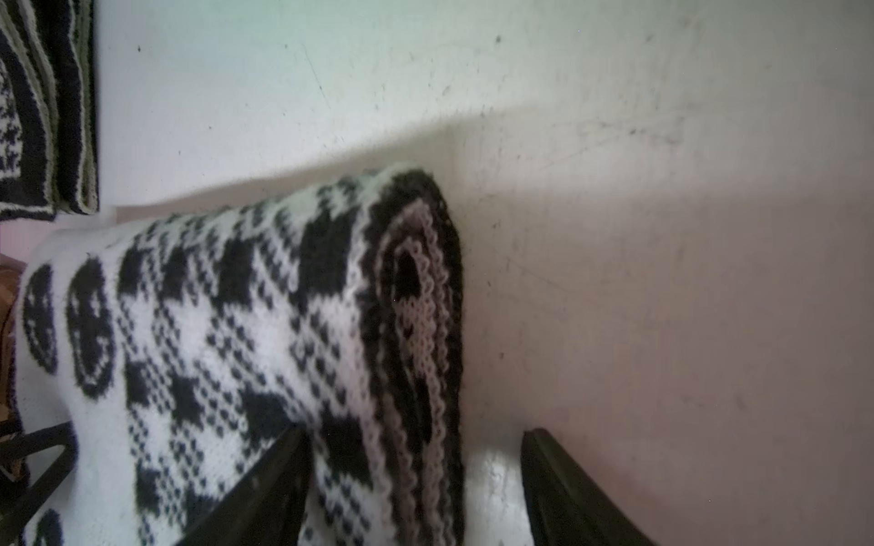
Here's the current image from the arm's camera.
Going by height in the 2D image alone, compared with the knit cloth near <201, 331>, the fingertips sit lower.
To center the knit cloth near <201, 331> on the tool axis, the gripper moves 7 centimeters left and 3 centimeters up.
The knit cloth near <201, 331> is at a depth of 10 centimeters.
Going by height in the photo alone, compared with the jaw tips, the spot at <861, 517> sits lower.
